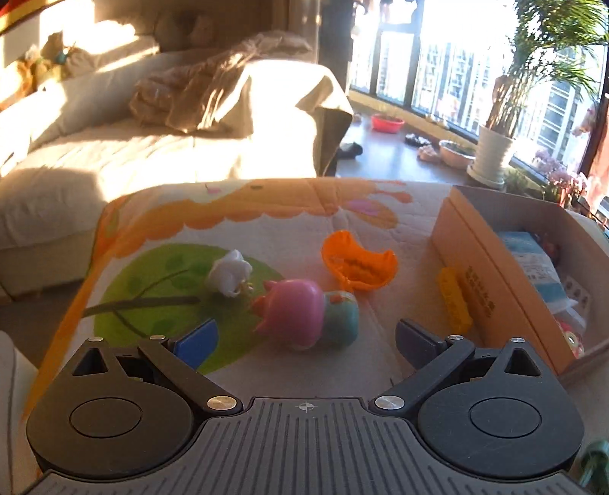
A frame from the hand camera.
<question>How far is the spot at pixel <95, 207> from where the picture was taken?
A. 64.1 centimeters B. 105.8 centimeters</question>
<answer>A</answer>
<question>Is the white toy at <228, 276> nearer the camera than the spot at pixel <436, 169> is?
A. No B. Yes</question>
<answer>B</answer>
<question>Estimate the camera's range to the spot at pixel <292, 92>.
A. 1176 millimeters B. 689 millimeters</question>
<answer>B</answer>
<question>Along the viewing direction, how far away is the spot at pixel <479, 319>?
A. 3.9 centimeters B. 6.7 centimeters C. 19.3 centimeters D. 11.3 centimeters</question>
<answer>C</answer>
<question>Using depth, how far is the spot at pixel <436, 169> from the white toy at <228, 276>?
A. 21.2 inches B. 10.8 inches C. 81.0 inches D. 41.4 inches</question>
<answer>C</answer>
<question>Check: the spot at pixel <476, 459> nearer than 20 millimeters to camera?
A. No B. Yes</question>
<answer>A</answer>
